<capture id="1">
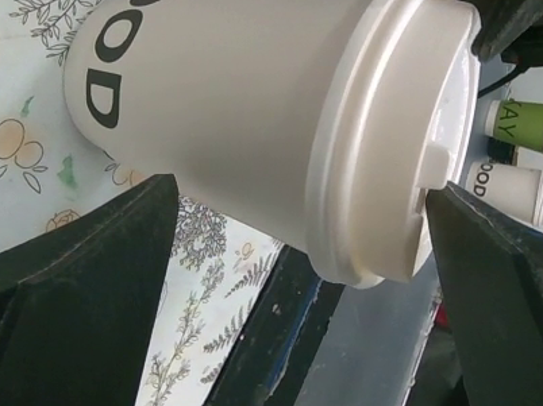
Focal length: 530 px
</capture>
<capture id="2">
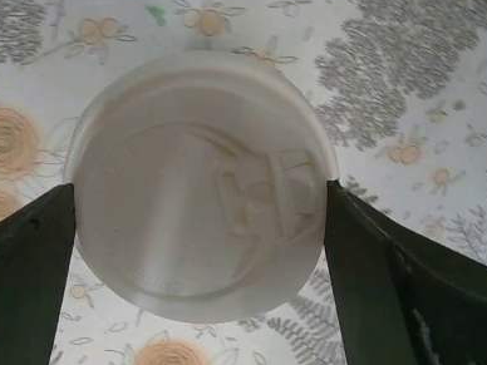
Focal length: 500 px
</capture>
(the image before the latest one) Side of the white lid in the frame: right.
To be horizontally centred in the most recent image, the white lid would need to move right.
